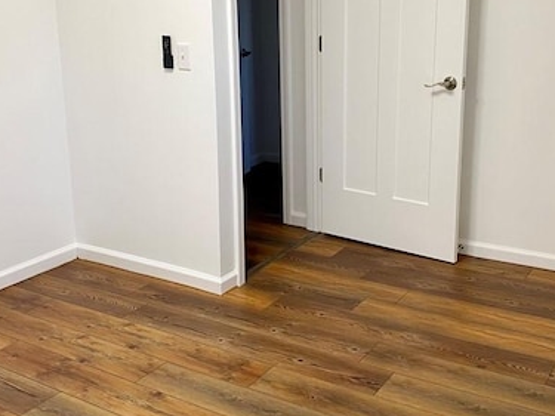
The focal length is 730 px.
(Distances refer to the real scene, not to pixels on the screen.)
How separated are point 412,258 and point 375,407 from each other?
1399mm

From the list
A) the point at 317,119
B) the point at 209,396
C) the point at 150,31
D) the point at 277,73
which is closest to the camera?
the point at 209,396

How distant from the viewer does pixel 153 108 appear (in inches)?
133

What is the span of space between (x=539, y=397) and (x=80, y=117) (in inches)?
96.4

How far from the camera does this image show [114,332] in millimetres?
3089

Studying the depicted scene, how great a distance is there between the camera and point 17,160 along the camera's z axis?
3.50 m

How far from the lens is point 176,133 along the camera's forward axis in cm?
333

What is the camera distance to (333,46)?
3.79 meters

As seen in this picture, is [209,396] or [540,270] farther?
[540,270]

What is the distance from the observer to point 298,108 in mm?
4122

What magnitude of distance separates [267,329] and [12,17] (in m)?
1.83

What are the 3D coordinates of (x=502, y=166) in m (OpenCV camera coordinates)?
(1.12, -0.21, 3.60)

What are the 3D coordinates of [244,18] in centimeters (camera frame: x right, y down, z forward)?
(-24, -140, 533)

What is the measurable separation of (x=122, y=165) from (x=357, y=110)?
1242 mm

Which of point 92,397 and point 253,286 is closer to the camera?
point 92,397

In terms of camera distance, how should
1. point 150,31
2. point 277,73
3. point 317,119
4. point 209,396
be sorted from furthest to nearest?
1. point 277,73
2. point 317,119
3. point 150,31
4. point 209,396

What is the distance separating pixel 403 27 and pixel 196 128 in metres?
1.14

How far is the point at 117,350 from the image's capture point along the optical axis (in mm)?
2944

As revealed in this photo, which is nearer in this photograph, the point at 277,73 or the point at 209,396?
the point at 209,396

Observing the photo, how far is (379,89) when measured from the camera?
3.69m

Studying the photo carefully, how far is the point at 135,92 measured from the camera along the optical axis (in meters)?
3.40

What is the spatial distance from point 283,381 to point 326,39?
6.25 ft

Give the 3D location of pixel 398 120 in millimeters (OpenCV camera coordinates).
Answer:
(616, -444, 3672)
